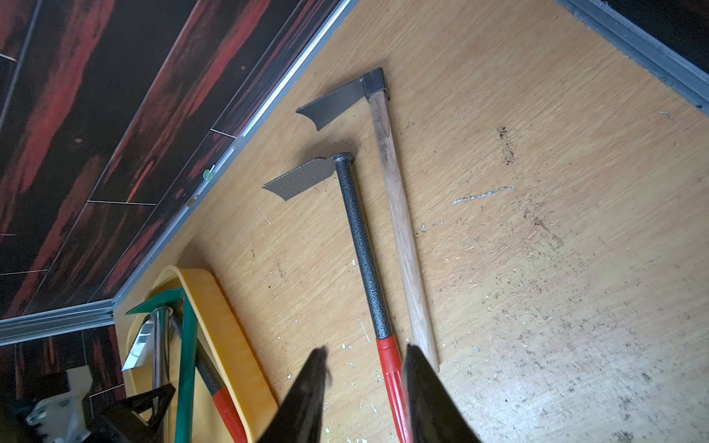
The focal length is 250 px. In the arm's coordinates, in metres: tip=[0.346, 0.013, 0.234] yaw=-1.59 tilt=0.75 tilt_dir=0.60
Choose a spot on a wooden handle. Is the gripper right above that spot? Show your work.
Wooden handle: at (419, 319)
Where the gripper would land: (451, 288)
Offset right in the image ~ -0.034 m
Offset up in the image ~ -0.033 m
Image right, in the arm's axes = (cos(yaw), sin(yaw)) = (cos(-1.59), sin(-1.59)) = (-0.019, -1.000)
Image up, in the arm's axes = (-sin(yaw), cos(yaw)) = (1.000, -0.019)
Move = offset right * image right + offset up * image up = -0.034 * (-0.019, -1.000) + (-0.033) * (1.000, -0.019) = (-0.032, 0.035) m
Target = tip + move = (0.346, 0.013) + (-0.032, 0.035) = (0.314, 0.048) m
Length of the move = sqrt((-0.032)**2 + 0.035**2) = 0.047 m
Lined up (within 0.02 m)? 0.047 >= 0.02, so no
